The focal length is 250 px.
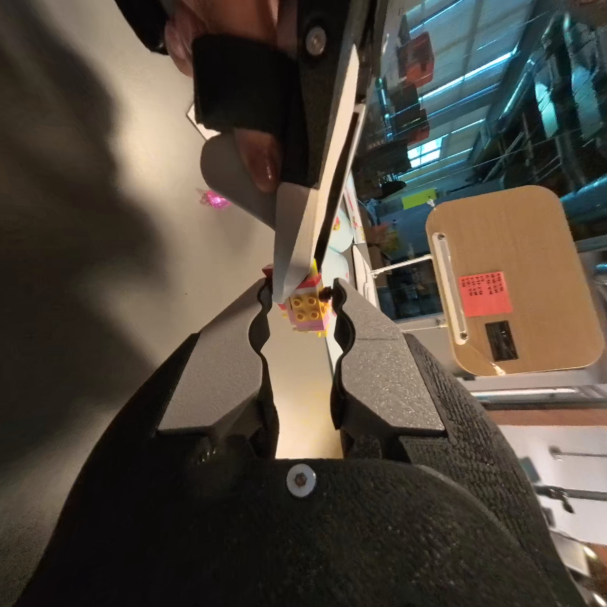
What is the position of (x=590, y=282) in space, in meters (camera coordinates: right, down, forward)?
(3.419, -0.250, 3.032)

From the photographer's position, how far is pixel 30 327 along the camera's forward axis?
0.086 metres

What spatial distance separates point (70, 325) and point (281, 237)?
86 millimetres

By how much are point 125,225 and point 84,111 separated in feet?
0.169

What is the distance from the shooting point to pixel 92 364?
9.9 cm

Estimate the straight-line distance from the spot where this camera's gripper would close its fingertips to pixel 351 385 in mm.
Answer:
89

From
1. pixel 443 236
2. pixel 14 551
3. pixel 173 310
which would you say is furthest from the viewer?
pixel 443 236

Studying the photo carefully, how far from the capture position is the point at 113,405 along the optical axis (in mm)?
103

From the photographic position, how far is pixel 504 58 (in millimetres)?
4119

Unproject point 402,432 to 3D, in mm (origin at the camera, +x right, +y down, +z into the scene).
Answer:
(24, 32, 63)

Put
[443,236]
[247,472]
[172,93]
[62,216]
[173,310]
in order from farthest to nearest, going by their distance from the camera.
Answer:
[443,236] > [172,93] > [173,310] > [62,216] > [247,472]

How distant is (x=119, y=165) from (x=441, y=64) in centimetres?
577.5

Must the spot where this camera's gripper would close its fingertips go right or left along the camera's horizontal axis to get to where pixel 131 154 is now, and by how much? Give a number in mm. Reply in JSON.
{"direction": "left", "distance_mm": 88}

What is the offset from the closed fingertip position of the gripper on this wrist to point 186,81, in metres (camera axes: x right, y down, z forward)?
(-0.081, -0.141, 0.024)

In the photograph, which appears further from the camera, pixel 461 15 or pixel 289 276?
pixel 461 15

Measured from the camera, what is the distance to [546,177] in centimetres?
391.2

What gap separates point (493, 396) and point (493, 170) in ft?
13.913

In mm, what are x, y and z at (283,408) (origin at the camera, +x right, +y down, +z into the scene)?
(-17, 85, 207)

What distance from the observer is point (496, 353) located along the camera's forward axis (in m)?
0.458

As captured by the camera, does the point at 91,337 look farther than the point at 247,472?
Yes

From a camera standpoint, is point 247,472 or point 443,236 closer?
point 247,472

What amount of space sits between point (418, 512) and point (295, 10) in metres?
0.130

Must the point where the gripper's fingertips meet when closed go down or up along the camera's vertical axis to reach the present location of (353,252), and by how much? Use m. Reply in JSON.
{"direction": "up", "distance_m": 0.093}

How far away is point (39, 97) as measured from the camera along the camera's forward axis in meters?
0.100

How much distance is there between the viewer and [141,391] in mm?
73

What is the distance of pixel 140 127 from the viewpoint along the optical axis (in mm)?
137

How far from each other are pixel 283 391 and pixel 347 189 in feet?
1.693
